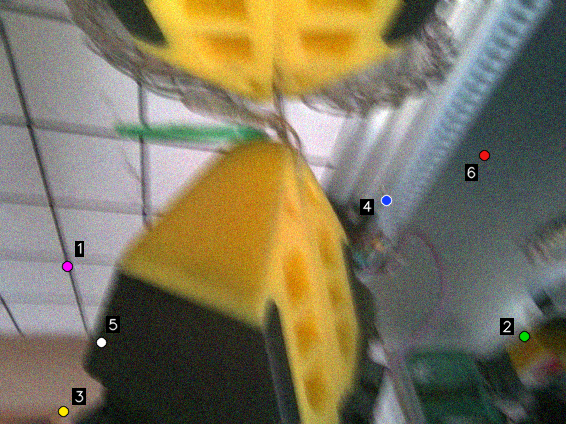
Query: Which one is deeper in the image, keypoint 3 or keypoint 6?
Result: keypoint 3
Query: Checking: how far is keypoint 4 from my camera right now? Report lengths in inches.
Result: 17.3 in
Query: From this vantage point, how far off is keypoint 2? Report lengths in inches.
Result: 94.9 in
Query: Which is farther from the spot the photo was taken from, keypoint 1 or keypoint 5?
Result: keypoint 1
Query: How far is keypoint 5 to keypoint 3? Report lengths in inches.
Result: 24.9 in
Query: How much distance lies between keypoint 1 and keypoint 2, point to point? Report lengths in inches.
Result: 113.8 in
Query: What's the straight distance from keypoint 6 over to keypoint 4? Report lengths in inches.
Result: 4.8 in
